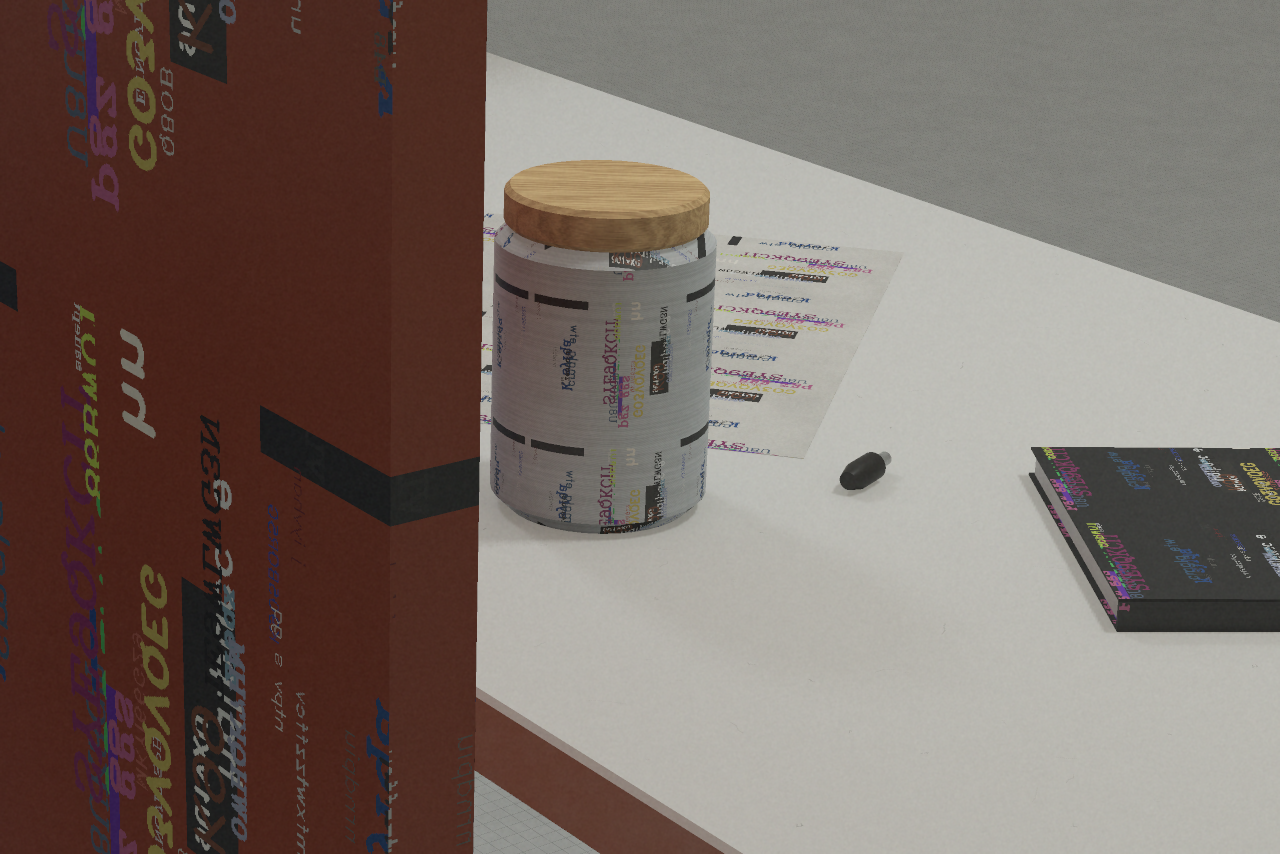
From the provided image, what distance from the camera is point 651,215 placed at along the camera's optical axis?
3.325 ft

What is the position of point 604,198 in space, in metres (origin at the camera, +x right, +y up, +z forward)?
(-0.013, 0.081, 1.027)

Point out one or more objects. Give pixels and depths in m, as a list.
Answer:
- plug (864, 470): 1.099 m

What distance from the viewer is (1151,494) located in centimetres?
107.8

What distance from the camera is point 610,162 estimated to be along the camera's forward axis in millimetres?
1074

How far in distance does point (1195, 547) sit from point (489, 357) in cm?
34.1

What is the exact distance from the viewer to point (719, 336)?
1274mm

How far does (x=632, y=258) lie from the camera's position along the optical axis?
1.02 meters

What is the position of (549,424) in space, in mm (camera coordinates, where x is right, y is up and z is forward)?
(-32, 1, 1037)

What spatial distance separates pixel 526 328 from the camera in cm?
103.1

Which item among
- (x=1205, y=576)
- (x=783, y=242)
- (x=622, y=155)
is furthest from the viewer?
(x=622, y=155)

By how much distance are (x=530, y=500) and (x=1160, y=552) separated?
227 mm

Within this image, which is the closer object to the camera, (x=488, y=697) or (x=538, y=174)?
(x=488, y=697)

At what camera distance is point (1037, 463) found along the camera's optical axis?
1.12 meters

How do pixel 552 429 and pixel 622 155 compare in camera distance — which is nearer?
pixel 552 429

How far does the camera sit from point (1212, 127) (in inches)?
185.97

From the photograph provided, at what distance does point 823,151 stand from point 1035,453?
3.41m

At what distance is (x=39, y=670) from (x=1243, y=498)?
1.785ft
